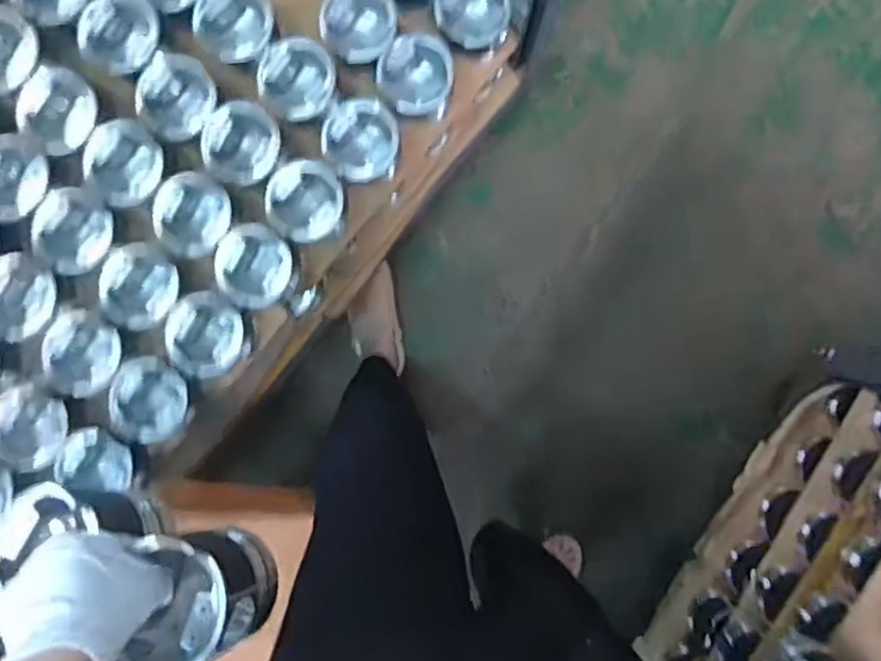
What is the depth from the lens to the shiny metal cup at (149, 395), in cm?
96.3
